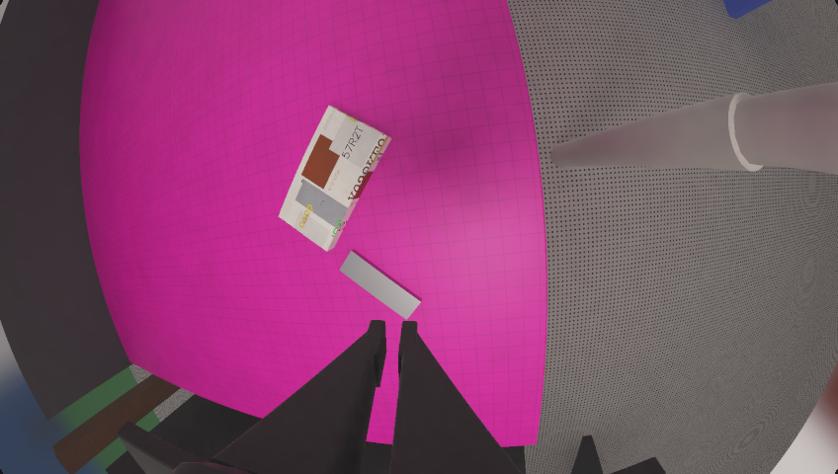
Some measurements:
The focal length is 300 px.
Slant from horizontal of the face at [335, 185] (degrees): 0
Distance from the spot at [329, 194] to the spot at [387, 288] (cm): 11.0
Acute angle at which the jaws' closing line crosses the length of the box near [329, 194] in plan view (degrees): 60
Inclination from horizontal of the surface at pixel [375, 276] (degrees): 1
